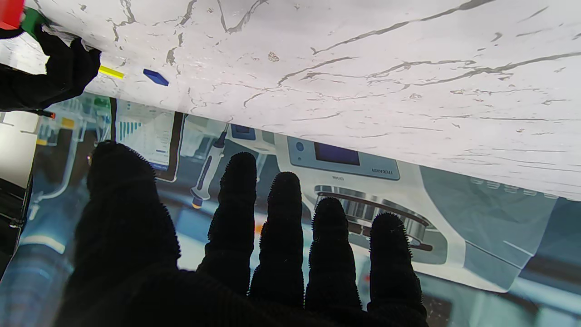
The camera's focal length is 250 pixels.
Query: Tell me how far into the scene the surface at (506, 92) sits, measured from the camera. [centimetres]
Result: about 14.9 centimetres
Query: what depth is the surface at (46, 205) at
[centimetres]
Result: about 93.5 centimetres
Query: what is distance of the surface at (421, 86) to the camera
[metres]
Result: about 0.173 metres
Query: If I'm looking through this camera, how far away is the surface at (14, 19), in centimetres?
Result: about 13.7 centimetres
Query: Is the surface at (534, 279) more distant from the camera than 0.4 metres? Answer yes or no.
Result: yes
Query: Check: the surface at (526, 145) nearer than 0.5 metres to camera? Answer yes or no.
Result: yes
